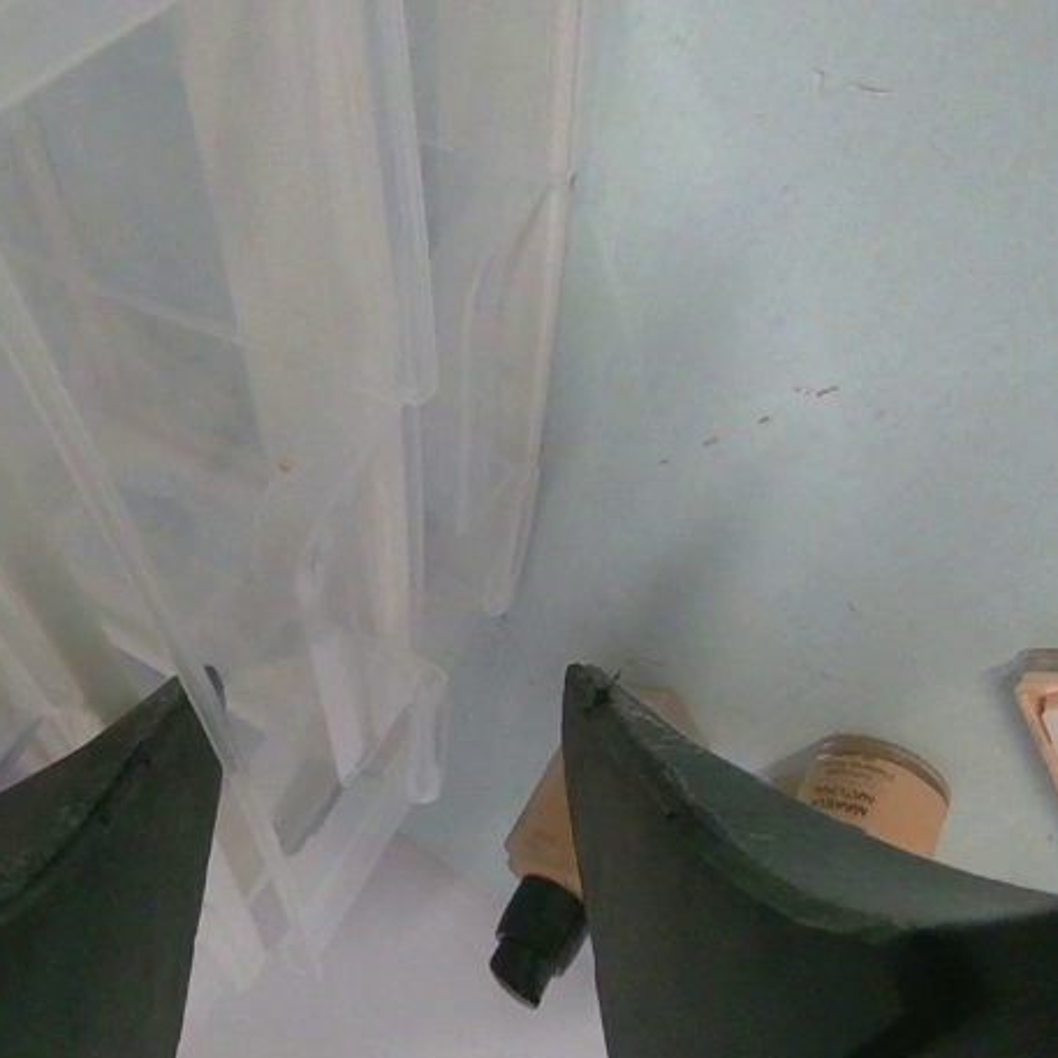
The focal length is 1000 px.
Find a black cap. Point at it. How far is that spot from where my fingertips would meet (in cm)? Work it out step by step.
Where the fingertips would meet: at (392, 678), depth ≈ 14.9 cm
Black cap: at (545, 920), depth ≈ 28.0 cm
Forward = object depth - fingertip depth = 28.0 - 14.9 = 13.1 cm
Right of the fingertips ≈ 4.2 cm
Down from the fingertips ≈ 8.4 cm
Straight-line distance = √(forward² + right² + down²) = √(13.1² + 4.2² + 8.4²) = 16.1 cm
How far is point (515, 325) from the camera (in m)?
0.22
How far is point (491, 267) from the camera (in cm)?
20.2
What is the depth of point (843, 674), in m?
0.26
